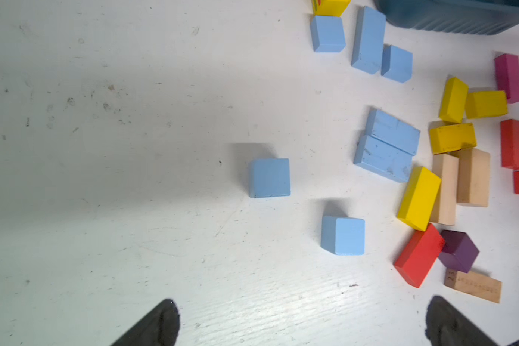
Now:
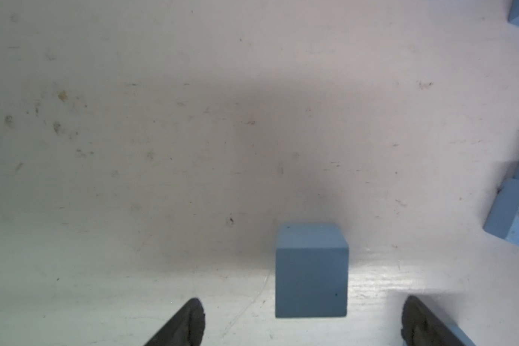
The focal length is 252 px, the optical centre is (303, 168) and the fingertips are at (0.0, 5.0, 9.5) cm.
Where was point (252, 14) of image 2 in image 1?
[229, 51]
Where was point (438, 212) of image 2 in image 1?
[331, 155]
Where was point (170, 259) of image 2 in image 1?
[181, 187]
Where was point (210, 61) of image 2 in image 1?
[206, 73]
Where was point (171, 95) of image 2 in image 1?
[183, 90]
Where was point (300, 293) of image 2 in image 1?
[266, 183]
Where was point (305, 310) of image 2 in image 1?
[269, 192]
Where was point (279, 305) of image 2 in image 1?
[256, 191]
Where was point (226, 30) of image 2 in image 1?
[215, 58]
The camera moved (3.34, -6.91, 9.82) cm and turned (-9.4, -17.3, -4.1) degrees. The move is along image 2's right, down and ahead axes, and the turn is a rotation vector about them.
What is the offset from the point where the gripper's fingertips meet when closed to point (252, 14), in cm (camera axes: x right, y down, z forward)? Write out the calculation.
Match in image 1: (229, 51)
Lens distortion: small
With the camera's turn undone = (229, 51) rotated by (9.4, 17.3, 4.1) degrees = (314, -1)
Disparity in x = 314 - 252 = 62 px
Pixels from centre = 314 - 303 = 11 px
Depth = (focal length * move right - pixels from centre * move ahead) / disparity = (252 * 3.34 - 11 * 9.82) / 62 = (841.68 - 108.02) / 62 = 733.66 / 62 = 11.8 cm
Right of the camera ≈ -2.4 cm
Down from the camera ≈ -6.8 cm
From the fingertips = (right, down, depth) - fingertips = (-2.4, -6.8, 11.8) - (0.0, 5.0, 9.5) = (-2.4, -11.8, 2.3) cm
Between the fingers? no
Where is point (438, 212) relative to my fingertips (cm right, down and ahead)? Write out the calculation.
Match in image 1: (331, 155)
Lens distortion: small
With the camera's turn undone = (331, 155) rotated by (9.4, 17.3, 4.1) degrees = (418, 115)
Disparity in y = 115 - 212 = -97 px
Pixels from centre = 115 - 168 = -53 px
Depth = (focal length * move down - pixels from centre * move ahead) / disparity = (252 * (-6.91) - (-53) * 9.82) / (-97) = (-1741.32 - (-520.46)) / (-97) = -1220.86 / (-97) = 12.6 cm
Right of the camera = (x - centre x) * depth / focal length = (438 - 303) * 12.6 / 252 = 6.8 cm
Down from the camera = (y - centre y) * depth / focal length = (212 - 168) * 12.6 / 252 = 2.2 cm
From the fingertips = (right, down, depth) - fingertips = (6.8, 2.2, 12.6) - (0.0, 5.0, 9.5) = (6.8, -2.8, 3.1) cm
Between the fingers? no
